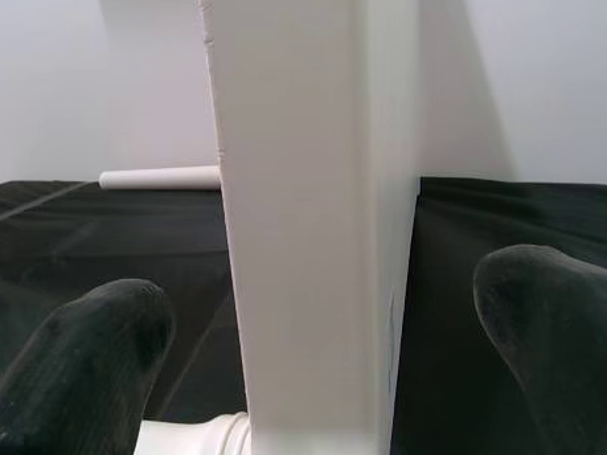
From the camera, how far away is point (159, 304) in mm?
96

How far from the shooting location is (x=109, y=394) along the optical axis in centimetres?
6.9

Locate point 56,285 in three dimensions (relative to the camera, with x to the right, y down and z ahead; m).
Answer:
(-0.164, 0.038, 0.345)

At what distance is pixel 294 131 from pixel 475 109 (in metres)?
0.55

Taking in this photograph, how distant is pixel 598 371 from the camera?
2.65 inches

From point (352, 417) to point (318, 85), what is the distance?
7.2 cm

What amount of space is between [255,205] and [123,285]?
30 mm

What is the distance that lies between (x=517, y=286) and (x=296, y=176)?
0.04 m

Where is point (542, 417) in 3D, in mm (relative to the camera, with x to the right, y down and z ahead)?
(37, 29, 83)

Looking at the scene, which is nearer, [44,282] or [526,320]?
[526,320]

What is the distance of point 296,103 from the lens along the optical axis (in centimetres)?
9.9

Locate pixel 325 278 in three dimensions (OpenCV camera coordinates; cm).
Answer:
(0.5, 1.0, 10.8)

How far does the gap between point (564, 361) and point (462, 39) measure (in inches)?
22.46

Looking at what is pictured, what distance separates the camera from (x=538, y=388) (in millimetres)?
83

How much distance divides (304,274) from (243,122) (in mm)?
33

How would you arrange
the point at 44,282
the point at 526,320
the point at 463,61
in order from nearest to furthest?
the point at 526,320
the point at 44,282
the point at 463,61

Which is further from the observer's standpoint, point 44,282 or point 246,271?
point 44,282

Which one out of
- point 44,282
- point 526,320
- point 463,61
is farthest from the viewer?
point 463,61

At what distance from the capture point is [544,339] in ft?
0.26

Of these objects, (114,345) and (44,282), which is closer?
(114,345)

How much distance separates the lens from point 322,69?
96 mm

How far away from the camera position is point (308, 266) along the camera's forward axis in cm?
10.9

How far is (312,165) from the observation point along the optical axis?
0.10 metres
